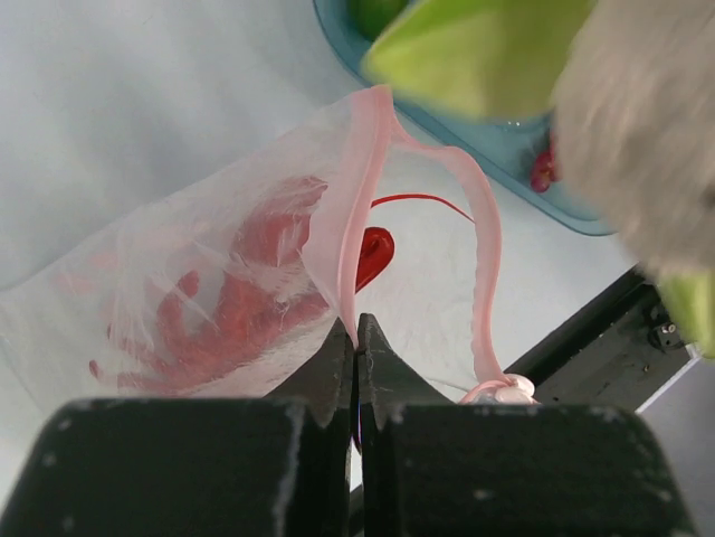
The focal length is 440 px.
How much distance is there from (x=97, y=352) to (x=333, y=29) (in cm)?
29.4

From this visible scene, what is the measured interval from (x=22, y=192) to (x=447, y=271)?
353mm

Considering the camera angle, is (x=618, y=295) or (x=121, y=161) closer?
(x=121, y=161)

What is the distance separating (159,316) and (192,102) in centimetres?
16.8

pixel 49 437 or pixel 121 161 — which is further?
pixel 121 161

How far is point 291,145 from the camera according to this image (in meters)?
0.360

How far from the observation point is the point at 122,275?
337 millimetres

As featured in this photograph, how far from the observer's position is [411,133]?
1.314 feet

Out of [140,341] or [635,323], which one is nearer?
[140,341]

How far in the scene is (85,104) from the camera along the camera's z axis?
315mm

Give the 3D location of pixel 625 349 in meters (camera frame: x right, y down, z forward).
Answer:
(0.314, 0.092, 0.515)

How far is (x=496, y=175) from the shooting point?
41.5cm

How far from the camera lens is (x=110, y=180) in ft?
1.068

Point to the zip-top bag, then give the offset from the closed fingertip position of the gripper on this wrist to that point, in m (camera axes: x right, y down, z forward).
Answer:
[140, 252], offset (-0.171, -0.033, 0.190)

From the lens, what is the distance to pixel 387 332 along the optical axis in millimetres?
415

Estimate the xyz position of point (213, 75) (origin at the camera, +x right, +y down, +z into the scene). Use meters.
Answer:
(-0.116, -0.154, 0.341)

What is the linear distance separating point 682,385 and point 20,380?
708mm

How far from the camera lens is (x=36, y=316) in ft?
1.054
